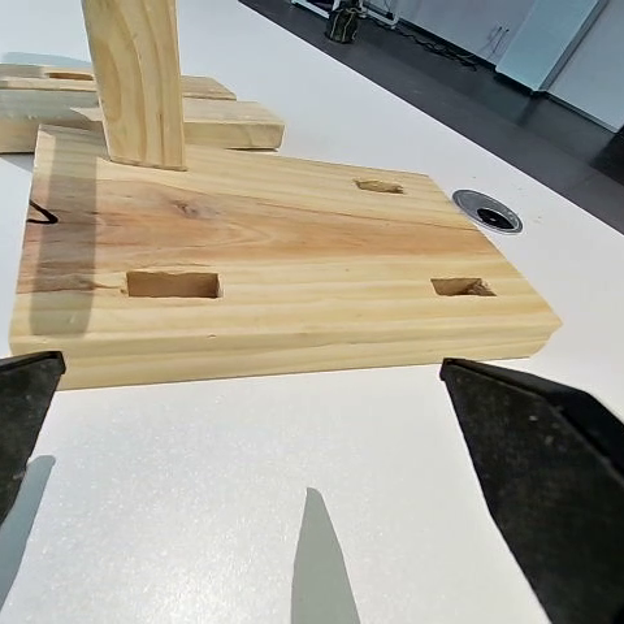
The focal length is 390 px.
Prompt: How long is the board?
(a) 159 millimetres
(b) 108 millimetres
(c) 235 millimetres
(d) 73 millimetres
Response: (c) 235 millimetres

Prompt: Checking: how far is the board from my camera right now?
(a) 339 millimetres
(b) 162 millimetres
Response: (b) 162 millimetres

